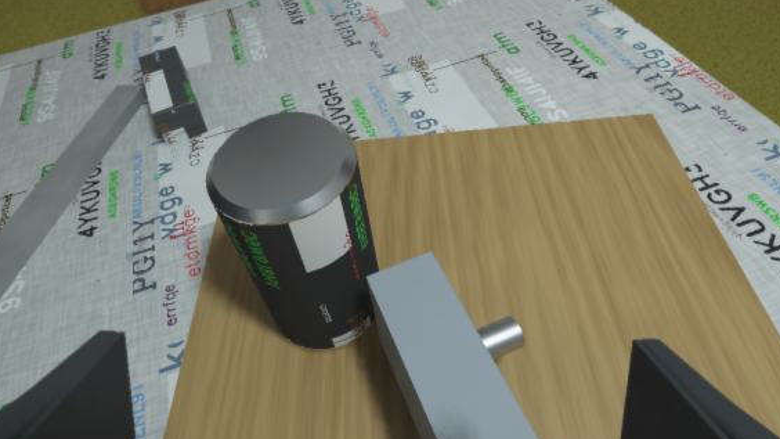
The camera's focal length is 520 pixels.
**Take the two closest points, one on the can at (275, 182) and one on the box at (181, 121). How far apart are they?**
Around 161 mm

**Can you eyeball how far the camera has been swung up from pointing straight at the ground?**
Around 38°

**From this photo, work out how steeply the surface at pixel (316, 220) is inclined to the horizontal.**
Around 89°

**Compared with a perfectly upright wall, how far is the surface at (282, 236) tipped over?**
Around 0°

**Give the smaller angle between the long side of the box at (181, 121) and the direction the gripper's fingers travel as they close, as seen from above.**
Around 65°

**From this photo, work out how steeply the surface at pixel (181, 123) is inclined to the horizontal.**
Around 90°

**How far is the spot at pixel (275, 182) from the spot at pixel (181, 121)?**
Around 234 mm

